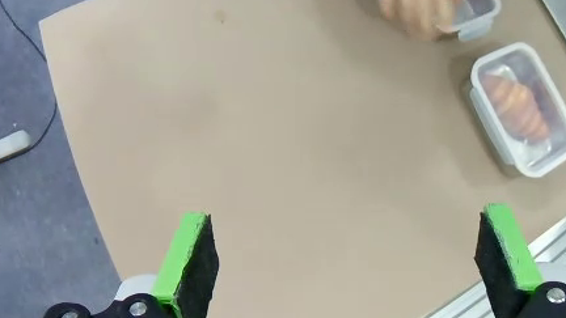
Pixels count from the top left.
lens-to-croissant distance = 68.0 cm.
